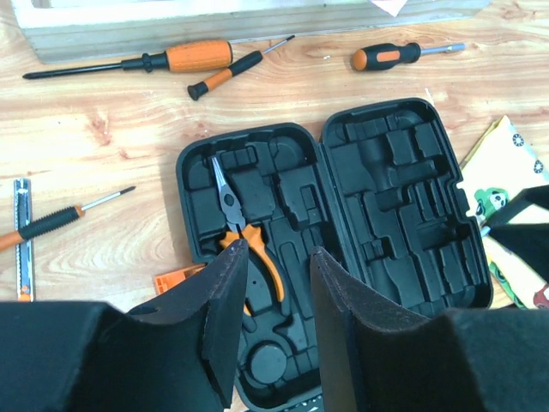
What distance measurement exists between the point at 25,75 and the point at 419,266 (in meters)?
0.419

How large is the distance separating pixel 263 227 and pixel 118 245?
13.3cm

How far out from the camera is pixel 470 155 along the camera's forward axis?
0.452 m

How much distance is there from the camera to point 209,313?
7.5 centimetres

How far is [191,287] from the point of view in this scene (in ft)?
0.297

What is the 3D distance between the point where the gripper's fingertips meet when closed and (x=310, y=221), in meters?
0.192

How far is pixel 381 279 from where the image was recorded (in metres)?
0.355

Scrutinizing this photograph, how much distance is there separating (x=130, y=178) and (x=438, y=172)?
332 millimetres

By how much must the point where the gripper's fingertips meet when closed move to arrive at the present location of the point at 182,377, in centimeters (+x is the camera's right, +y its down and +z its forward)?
(-1.7, 1.2, -8.9)

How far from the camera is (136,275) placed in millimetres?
298

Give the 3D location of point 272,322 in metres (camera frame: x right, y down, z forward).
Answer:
(-0.007, 0.108, 0.320)

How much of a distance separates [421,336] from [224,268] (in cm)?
7.7

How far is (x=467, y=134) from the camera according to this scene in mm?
461

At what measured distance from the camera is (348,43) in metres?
0.415

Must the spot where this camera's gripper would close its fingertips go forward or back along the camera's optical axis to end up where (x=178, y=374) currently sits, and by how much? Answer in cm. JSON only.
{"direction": "back", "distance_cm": 9.1}

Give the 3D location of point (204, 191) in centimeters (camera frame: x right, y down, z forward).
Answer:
(-6.8, -1.6, 30.2)

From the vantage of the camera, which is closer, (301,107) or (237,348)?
(237,348)

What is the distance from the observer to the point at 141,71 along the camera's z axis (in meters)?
0.325

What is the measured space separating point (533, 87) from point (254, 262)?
1.759ft

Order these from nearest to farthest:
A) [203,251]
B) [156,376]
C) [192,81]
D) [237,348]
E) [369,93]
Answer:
[156,376] < [237,348] < [203,251] < [192,81] < [369,93]

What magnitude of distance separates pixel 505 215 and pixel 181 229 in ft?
1.349

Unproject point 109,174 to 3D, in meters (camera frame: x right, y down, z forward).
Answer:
(-0.155, -0.031, 0.303)

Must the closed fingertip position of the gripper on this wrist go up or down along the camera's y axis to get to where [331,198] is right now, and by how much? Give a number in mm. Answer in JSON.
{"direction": "up", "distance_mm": 29}

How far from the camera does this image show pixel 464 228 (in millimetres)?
371

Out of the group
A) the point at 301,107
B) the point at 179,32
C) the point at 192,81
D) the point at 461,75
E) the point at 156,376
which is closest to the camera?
the point at 156,376
